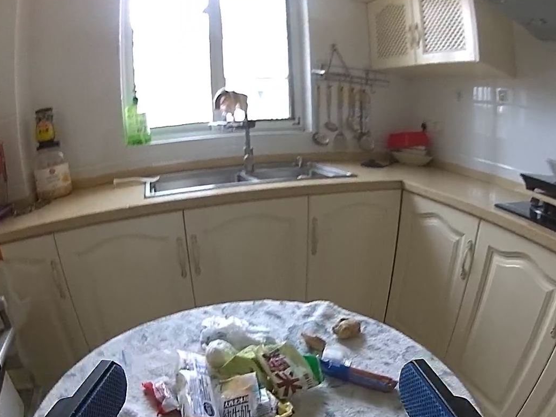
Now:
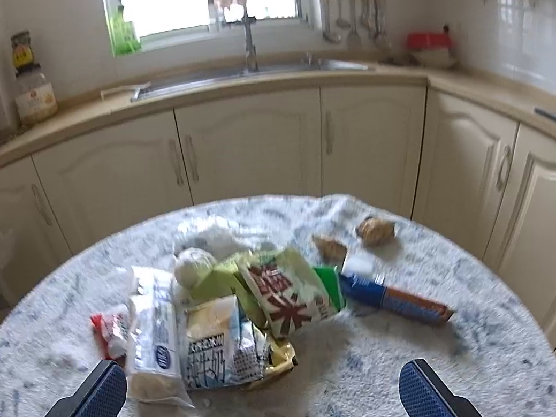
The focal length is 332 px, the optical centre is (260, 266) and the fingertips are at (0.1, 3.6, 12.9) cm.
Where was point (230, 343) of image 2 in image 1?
[253, 400]
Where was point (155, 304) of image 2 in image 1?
[199, 376]
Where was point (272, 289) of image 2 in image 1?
[277, 369]
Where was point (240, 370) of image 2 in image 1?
[261, 415]
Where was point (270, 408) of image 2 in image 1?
out of view
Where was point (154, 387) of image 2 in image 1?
out of view
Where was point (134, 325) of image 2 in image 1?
[187, 389]
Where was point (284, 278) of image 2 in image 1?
[284, 362]
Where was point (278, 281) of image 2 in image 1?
[281, 364]
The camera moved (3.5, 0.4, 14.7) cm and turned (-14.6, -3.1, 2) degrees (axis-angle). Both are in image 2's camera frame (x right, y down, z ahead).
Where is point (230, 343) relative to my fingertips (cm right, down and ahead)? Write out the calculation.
Same point in image 1: (253, 400)
Lens distortion: small
With the camera's turn undone = (253, 400) rotated by (14.6, 3.1, -2) degrees = (274, 309)
Disparity in x = 274 - 230 = 44 px
Pixels from centre = 274 - 260 = 14 px
Depth = (focal length * move right - pixels from centre * move ahead) / disparity = (332 * 3.5 - 14 * 14.7) / 44 = (1162 - 205.8) / 44 = 956.2 / 44 = 21.7 cm
Right of the camera = (x - centre x) * depth / focal length = (230 - 260) * 21.7 / 332 = -2.0 cm
Down from the camera = (y - centre y) * depth / focal length = (343 - 266) * 21.7 / 332 = 5.0 cm
Offset = (right, down, depth) - fingertips = (-2.0, 5.0, 21.7) - (0.1, 3.6, 12.9) = (-2.1, 1.4, 8.8) cm
Would closing now pinch that exact spot? no
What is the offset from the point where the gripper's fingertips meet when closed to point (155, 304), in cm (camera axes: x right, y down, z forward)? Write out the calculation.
Same point in image 1: (199, 376)
Lens distortion: small
With the camera's turn undone = (199, 376) rotated by (14.6, 3.1, -2) degrees = (222, 289)
Disparity in x = 222 - 155 = 67 px
Pixels from centre = 222 - 260 = -38 px
Depth = (focal length * move right - pixels from centre * move ahead) / disparity = (332 * 3.5 - (-38) * 14.7) / 67 = (1162 - (-558.6)) / 67 = 1720.6 / 67 = 25.7 cm
Right of the camera: about -8.5 cm
Down from the camera: about 3.1 cm
Offset = (right, down, depth) - fingertips = (-8.5, 3.1, 25.7) - (0.1, 3.6, 12.9) = (-8.6, -0.5, 12.8) cm
Would closing now pinch that exact spot? no
